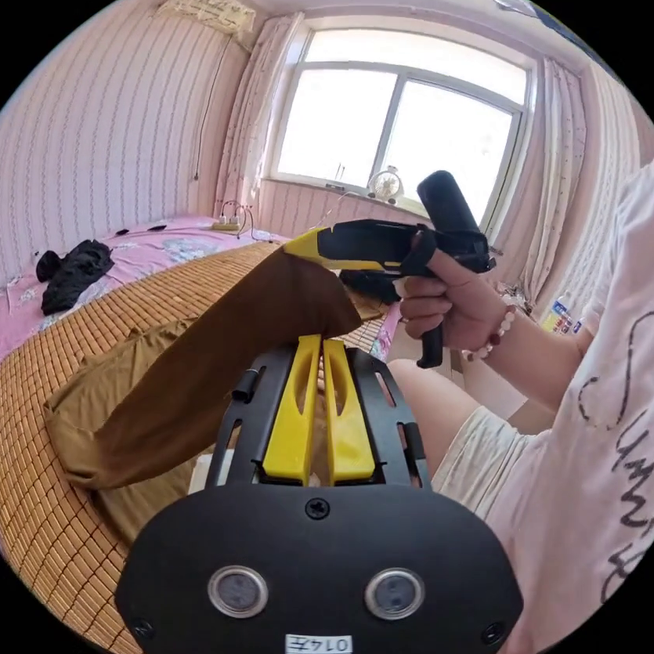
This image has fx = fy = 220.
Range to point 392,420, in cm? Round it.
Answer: Approximately 7 centimetres.
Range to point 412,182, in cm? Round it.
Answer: Approximately 142 centimetres.
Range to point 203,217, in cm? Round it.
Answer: Approximately 147 centimetres.
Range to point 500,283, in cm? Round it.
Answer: Approximately 132 centimetres.
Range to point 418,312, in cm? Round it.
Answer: Approximately 17 centimetres.
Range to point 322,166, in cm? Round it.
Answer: Approximately 160 centimetres.
